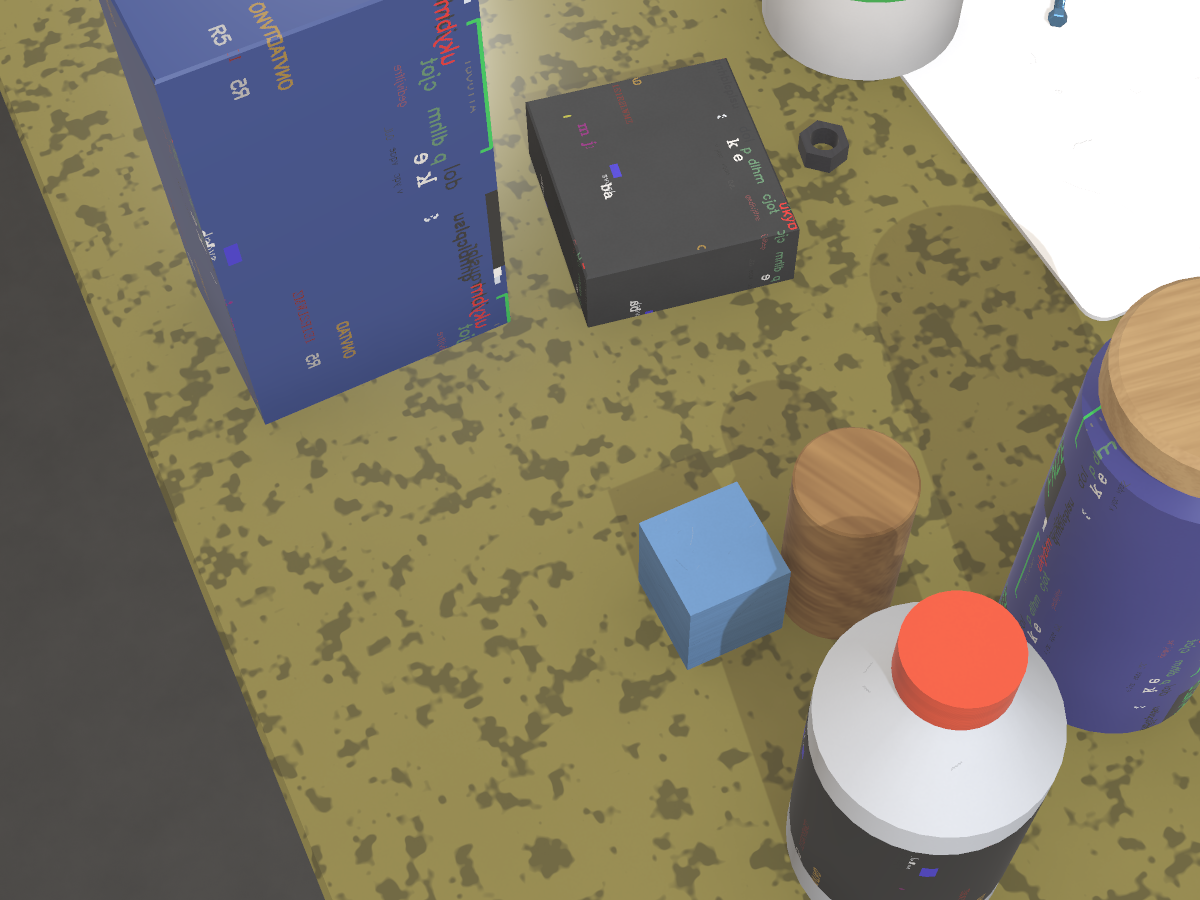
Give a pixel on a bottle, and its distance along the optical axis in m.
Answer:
(923,754), 0.431 m

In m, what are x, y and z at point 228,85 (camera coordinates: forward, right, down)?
(0.479, -0.098, -0.096)

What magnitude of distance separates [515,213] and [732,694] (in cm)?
20.0

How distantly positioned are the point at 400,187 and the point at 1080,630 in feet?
0.771

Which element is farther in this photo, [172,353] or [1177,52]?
[1177,52]

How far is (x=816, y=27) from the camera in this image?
66.6 centimetres

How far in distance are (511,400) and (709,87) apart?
0.135 m

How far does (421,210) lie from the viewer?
1.830ft

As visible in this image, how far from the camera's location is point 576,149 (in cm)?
63.1

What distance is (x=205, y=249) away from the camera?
535mm

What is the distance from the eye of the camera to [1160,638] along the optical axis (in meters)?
0.484

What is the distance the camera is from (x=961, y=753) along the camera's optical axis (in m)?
0.429

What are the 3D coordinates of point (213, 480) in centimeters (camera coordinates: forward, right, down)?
(59.8, -12.7, 1.0)

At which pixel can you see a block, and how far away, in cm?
(712, 575), 53.4 cm

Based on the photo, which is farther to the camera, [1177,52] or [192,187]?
[1177,52]

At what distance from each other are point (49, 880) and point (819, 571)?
1112 millimetres

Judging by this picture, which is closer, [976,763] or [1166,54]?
[976,763]

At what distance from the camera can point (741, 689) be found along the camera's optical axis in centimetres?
55.6

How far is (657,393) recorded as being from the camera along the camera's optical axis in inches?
24.12
